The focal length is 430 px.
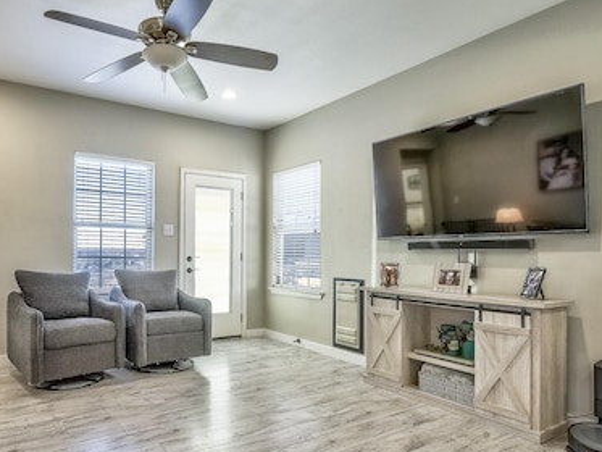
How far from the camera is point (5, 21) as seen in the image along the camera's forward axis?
2.87m

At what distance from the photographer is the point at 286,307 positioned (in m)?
5.36

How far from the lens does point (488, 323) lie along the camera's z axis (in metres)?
3.02

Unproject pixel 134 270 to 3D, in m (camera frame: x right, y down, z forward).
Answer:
(-1.86, 0.50, 4.46)

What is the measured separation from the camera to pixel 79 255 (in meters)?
4.28

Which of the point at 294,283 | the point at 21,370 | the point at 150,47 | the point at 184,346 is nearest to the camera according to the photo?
the point at 150,47

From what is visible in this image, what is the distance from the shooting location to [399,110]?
421cm

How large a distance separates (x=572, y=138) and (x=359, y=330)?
241 cm

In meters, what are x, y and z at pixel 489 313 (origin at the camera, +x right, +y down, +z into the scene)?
(1.20, 0.59, 3.03)

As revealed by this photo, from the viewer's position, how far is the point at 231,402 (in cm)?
305

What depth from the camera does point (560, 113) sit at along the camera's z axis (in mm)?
3002

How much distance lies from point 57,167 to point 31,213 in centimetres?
56

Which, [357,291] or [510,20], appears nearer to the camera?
[510,20]

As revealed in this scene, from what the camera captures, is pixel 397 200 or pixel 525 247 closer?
pixel 525 247

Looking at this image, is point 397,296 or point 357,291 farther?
point 357,291

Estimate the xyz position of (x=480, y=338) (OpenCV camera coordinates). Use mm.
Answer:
(1160, 764, 3059)

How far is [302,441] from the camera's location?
98.3 inches

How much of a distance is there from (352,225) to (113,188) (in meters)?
2.65

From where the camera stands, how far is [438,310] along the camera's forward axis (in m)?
3.72

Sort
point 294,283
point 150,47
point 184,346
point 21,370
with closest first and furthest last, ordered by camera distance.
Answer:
point 150,47
point 21,370
point 184,346
point 294,283

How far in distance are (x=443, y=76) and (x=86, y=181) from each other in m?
3.59

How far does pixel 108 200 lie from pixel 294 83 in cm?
235

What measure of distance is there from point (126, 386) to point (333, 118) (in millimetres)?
3461
